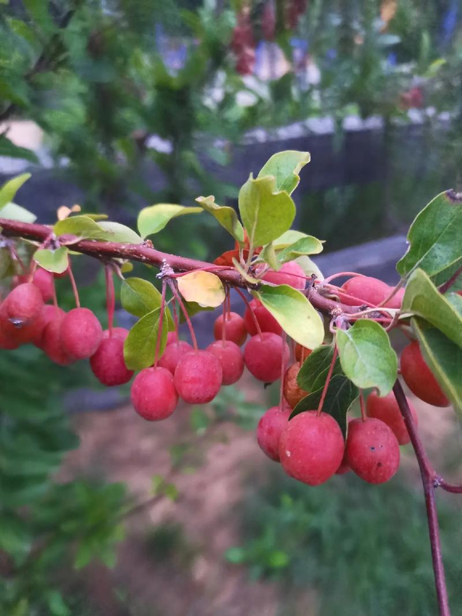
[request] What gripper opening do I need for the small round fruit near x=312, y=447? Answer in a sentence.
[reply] Width-wise, the small round fruit near x=312, y=447 comes in at 18 mm.
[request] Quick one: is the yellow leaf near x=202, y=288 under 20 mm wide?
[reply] yes
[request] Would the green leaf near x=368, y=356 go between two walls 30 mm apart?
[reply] yes
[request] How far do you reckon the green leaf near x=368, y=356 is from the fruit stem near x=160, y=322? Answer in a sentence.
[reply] The segment joining the green leaf near x=368, y=356 and the fruit stem near x=160, y=322 has a length of 71 mm.
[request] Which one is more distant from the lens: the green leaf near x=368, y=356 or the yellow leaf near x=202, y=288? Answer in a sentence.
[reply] Of the green leaf near x=368, y=356 and the yellow leaf near x=202, y=288, the one sitting further away is the yellow leaf.
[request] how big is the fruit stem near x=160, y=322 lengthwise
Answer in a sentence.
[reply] Along its longest axis, the fruit stem near x=160, y=322 measures 28 mm.
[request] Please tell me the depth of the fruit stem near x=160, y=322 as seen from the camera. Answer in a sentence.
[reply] The depth of the fruit stem near x=160, y=322 is 239 mm.
